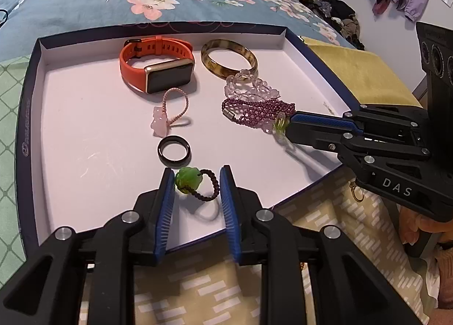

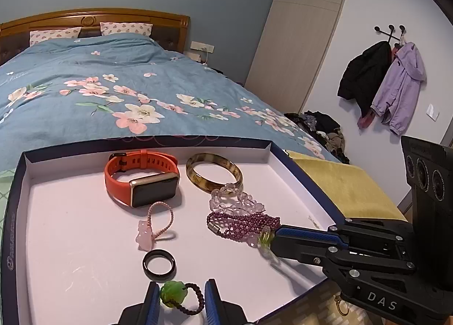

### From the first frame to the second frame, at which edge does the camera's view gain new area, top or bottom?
Top

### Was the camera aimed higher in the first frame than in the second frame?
No

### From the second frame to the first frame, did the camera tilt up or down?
Down

